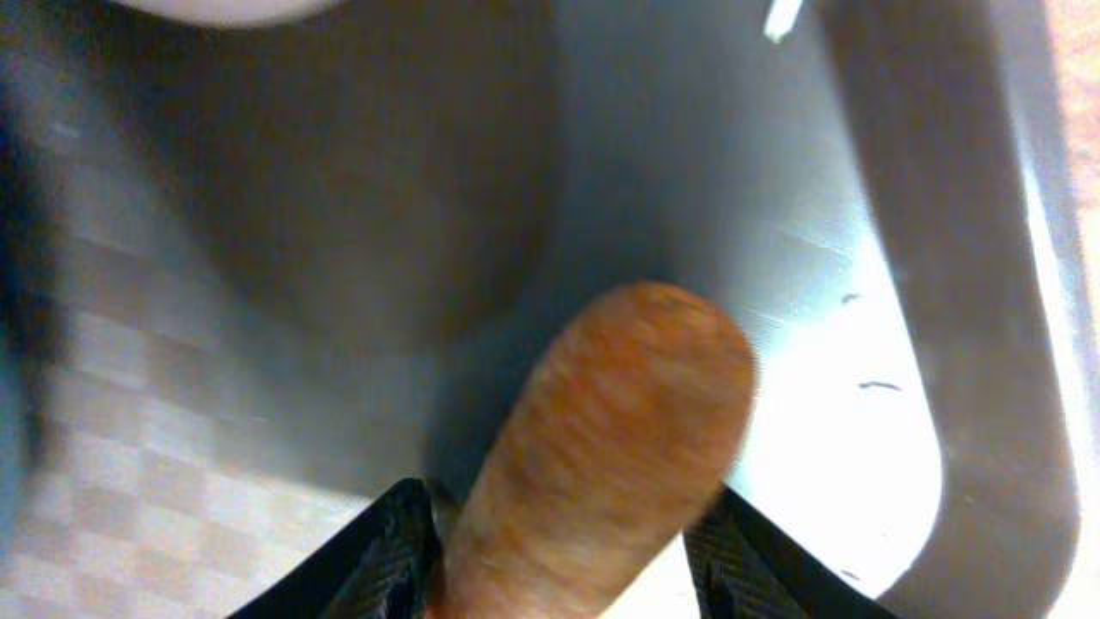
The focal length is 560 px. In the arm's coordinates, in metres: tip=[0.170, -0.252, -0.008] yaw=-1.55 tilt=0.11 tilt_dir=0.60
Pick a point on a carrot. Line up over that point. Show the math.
Carrot: pixel (616, 446)
Going straight down, the gripper lands at: (548, 507)
Error right in the image ≈ 0.009 m
Error up in the image ≈ 0.024 m
Image right, in the arm's axes = (cos(yaw), sin(yaw)) = (cos(-1.55), sin(-1.55)) = (0.021, -1.000)
Image up, in the arm's axes = (-sin(yaw), cos(yaw)) = (1.000, 0.021)
Move = error right × image right + error up × image up = 0.009 × (0.021, -1.000) + 0.024 × (1.000, 0.021) = (0.024, -0.008) m
New position = tip + move = (0.170, -0.252) + (0.024, -0.008) = (0.194, -0.260) m
Distance to move = √(0.024² + (-0.008)²) = 0.025 m
Lined up before moving (within 0.02 m)? 0.025 ≥ 0.02, so no
